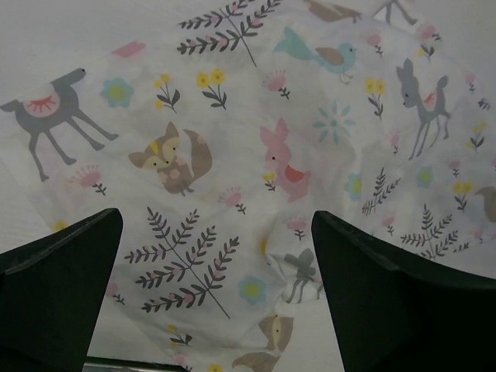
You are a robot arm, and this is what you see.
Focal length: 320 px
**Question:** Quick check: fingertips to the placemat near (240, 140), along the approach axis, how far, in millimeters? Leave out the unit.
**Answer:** 139

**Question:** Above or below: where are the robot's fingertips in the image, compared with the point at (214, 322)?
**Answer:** above

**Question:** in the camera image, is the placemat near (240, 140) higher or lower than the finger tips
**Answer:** higher

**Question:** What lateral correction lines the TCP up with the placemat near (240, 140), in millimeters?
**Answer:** 16 right

